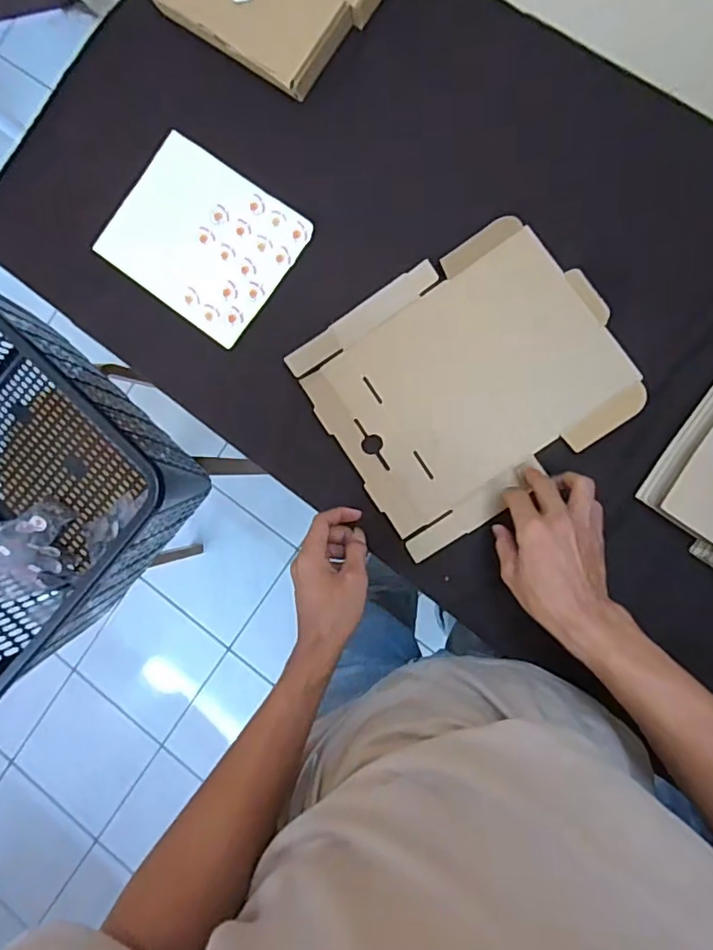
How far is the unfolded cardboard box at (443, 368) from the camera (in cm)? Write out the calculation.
Opposite edges: (358, 475), (603, 299)
Real size ≈ 30.8 cm
Size in pixels = √((603 − 358)² + (475 − 299)²) = 302 px
Focal length ≈ 560 px
Depth = focal length × real size ÷ size in pixels = 560 × 30.8 ÷ 302 = 57.1 cm
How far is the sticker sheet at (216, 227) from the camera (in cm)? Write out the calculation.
Opposite edges: (131, 190), (275, 291)
Real size ≈ 19.6 cm
Size in pixels = √((275 − 131)² + (291 − 190)²) = 176 px
Depth = focal length × real size ÷ size in pixels = 560 × 19.6 ÷ 176 = 62.4 cm
